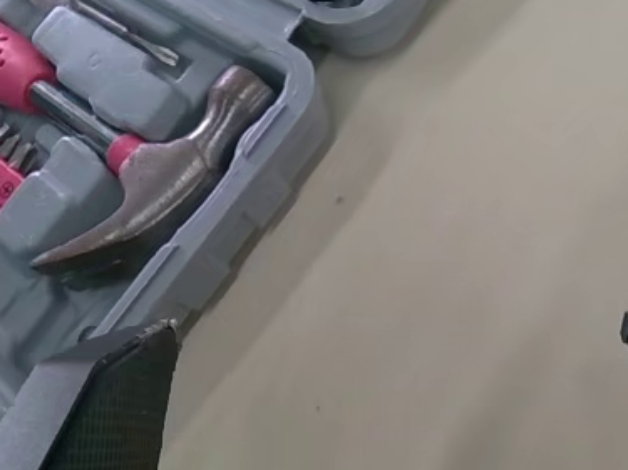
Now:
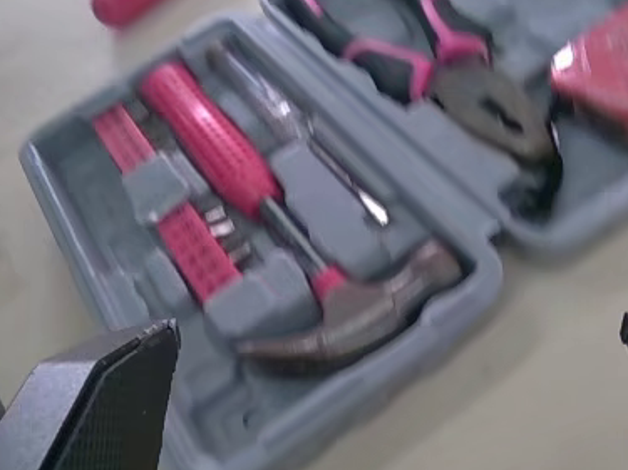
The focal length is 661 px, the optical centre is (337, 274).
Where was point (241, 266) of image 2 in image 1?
[26, 170]
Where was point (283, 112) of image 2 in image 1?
out of view
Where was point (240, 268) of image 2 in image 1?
[24, 172]
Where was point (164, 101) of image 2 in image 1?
out of view
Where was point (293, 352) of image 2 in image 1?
[96, 244]
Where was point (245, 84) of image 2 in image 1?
out of view
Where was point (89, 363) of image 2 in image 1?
on the gripper
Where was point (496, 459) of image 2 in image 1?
[366, 295]
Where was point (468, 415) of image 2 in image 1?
[325, 257]
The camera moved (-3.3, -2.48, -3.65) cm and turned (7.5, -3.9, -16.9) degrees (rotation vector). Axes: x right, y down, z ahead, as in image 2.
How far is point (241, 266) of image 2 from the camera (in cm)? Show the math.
Same point in image 1: (26, 170)
Lens distortion: small
Corrected for the turn = (26, 170) rotated by (-7.5, 3.9, 16.9) degrees = (113, 183)
Disparity in x = 113 − 241 = -128 px
Pixels from centre = 113 − 337 = -224 px
Depth = (focal length × move right − pixels from centre × move ahead) / disparity = (661 × (-3.3) − (-224) × (-3.65)) / (-128) = (-2181.3 − 817.6) / (-128) = -2998.9 / (-128) = 23.4 cm
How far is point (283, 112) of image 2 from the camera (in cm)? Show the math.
Same point in image 1: out of view, so can't triangulate
Estimated depth ≈ 26.7 cm
